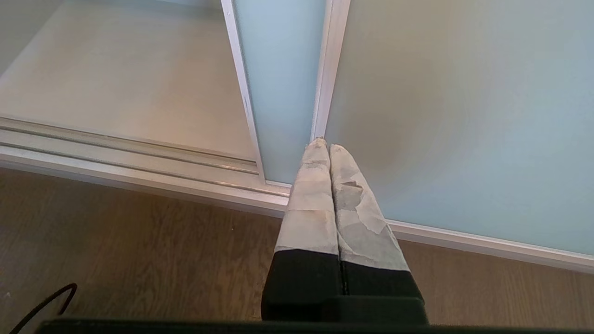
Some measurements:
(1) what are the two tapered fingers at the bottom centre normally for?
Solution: They're gripper fingers, used for grasping and holding objects.
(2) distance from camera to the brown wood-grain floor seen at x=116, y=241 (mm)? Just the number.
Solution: 680
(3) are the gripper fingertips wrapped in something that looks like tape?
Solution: Yes, pale tape-like wrapping.
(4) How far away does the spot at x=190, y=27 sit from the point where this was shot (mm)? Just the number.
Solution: 871
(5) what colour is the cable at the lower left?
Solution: The cable is black.
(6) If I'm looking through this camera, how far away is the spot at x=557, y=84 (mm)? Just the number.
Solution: 263
